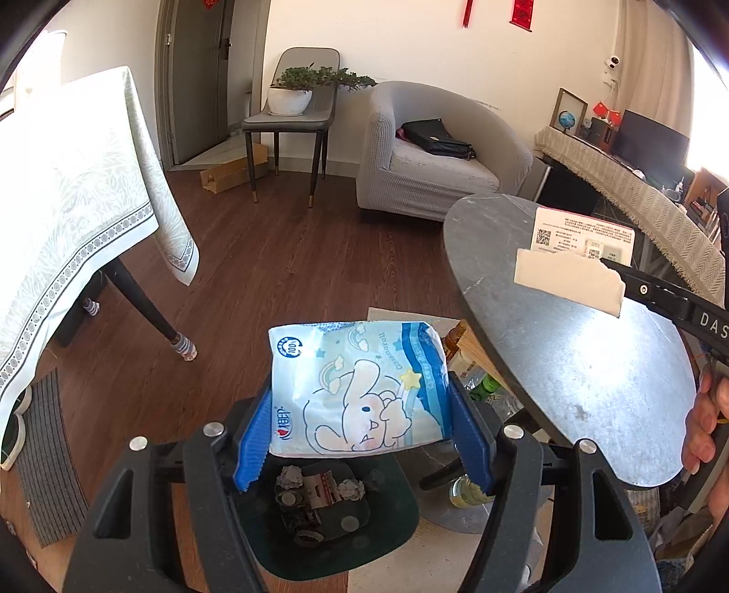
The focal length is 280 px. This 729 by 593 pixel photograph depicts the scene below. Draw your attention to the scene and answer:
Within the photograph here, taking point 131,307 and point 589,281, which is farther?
point 131,307

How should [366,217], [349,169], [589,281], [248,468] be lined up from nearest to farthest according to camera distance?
[248,468]
[589,281]
[366,217]
[349,169]

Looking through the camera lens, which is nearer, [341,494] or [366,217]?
[341,494]

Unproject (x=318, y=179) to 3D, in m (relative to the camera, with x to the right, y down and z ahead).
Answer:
(-0.262, -0.747, 1.572)

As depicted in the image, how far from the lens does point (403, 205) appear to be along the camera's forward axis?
3.683 ft

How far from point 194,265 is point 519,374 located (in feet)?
1.79

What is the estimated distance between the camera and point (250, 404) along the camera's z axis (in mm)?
91

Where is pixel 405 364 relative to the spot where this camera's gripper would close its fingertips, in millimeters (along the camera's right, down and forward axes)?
(18, -10, -22)

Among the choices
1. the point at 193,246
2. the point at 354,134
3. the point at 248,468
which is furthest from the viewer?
the point at 354,134

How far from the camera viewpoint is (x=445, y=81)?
115.5cm

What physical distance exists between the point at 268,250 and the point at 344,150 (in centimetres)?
89.3

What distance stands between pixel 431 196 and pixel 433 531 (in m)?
1.13

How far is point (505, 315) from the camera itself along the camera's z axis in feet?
0.66

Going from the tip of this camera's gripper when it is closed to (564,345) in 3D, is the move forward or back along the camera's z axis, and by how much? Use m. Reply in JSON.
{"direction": "forward", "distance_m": 0.058}

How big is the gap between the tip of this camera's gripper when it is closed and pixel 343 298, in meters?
0.79

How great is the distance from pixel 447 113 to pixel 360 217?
2.514ft

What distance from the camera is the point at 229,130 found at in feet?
7.13

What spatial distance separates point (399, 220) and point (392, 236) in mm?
169

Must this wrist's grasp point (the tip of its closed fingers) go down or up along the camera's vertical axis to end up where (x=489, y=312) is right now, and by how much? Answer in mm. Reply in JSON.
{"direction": "up", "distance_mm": 27}

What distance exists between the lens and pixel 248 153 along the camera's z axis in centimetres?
113.2

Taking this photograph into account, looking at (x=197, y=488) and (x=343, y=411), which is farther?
(x=343, y=411)

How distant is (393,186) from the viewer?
1.05m

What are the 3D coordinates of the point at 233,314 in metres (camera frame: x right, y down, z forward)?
(-0.397, 0.039, 0.807)

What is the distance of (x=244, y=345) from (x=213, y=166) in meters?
1.60

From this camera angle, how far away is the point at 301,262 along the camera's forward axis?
1.01 m

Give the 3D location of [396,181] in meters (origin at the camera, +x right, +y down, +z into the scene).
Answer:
(0.136, -0.479, 1.034)

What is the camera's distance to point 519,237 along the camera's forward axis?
30.5 centimetres
